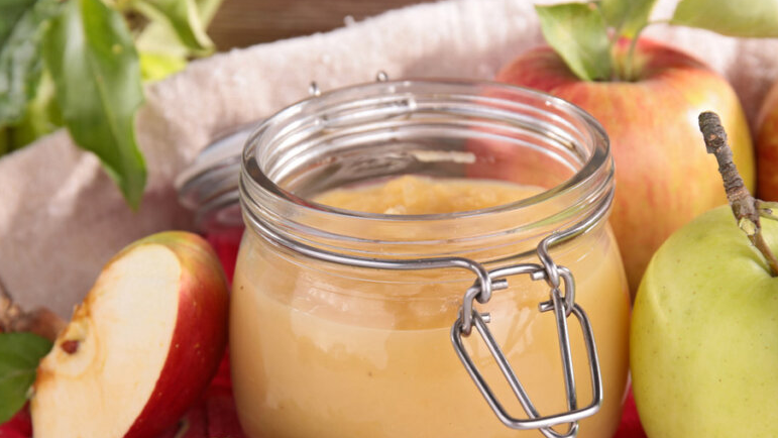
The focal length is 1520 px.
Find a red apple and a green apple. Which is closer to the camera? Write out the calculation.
Red apple: at (651, 138), depth ~ 41.7 cm
Green apple: at (736, 366), depth ~ 34.7 cm
Compare the depths: 34.7 < 41.7
Closer: green apple
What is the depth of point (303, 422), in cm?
36.3
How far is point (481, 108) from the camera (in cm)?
41.4
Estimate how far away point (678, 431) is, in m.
0.363
